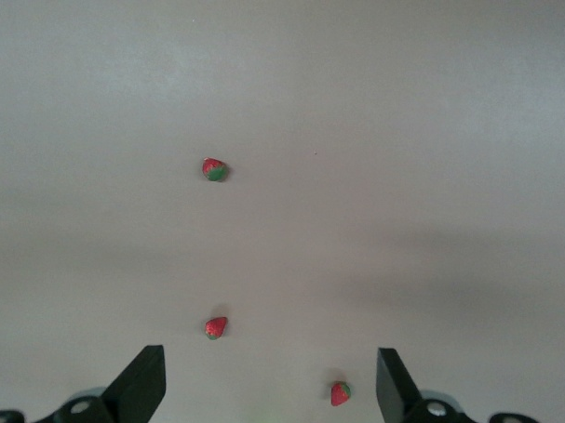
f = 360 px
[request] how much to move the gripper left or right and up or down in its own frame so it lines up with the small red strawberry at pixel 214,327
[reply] left: 0.120 metres; down: 0.153 metres
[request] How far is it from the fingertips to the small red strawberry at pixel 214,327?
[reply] 0.445 metres
